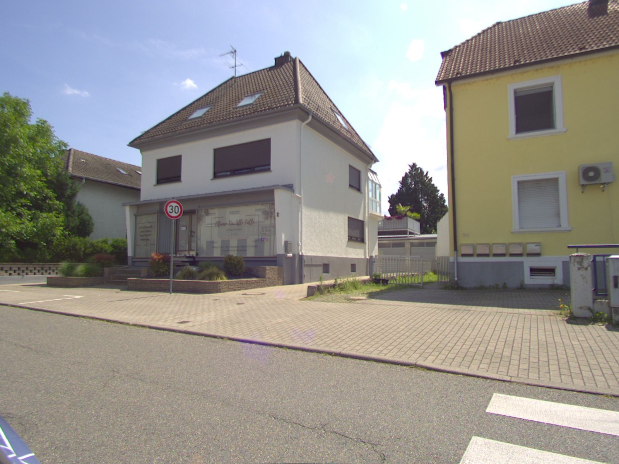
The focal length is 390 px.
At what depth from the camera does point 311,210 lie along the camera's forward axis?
17.7 m

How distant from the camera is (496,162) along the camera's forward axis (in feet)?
42.7

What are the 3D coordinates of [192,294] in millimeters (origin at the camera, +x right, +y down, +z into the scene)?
(-3633, 1879, 11890)

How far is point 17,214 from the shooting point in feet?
66.5

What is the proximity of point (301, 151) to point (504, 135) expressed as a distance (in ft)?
26.0

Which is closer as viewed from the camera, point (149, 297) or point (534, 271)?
point (149, 297)

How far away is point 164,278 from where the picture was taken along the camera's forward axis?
1337cm

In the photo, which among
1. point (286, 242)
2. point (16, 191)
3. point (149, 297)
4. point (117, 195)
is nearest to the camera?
point (149, 297)

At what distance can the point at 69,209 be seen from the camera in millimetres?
22860

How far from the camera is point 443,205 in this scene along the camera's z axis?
7968cm

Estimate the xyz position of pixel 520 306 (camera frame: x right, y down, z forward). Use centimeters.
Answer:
(460, 159, 853)

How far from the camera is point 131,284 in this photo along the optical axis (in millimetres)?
13531

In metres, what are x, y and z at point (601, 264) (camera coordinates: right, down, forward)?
(5.34, 0.58, 7.21)

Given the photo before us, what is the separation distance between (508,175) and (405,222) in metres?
24.8

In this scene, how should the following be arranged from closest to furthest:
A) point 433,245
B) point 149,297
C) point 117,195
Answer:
1. point 149,297
2. point 117,195
3. point 433,245

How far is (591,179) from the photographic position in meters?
11.4

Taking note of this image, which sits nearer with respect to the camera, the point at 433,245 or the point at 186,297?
the point at 186,297

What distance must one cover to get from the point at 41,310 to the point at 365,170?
62.1ft

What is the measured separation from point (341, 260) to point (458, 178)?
8277 millimetres

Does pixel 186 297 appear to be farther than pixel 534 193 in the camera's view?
No

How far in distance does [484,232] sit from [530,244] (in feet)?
4.45

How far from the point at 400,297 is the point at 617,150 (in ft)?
25.9

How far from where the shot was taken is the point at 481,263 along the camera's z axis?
1297 cm
